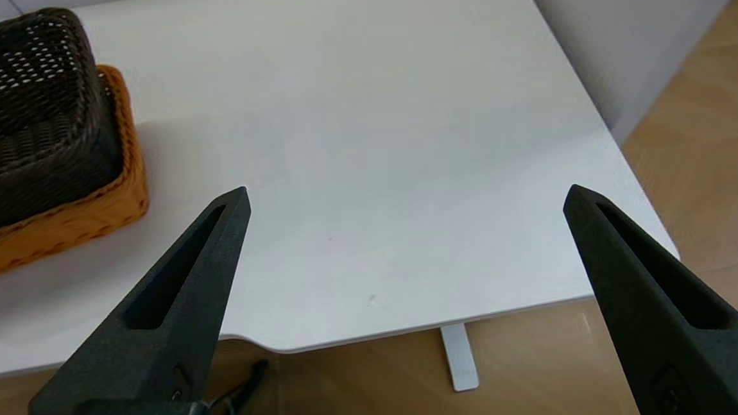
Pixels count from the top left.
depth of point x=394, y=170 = 0.479 m
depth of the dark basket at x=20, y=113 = 0.502 m
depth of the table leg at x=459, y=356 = 1.114 m
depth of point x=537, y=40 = 0.590 m
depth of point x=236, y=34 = 0.635 m
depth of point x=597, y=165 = 0.467 m
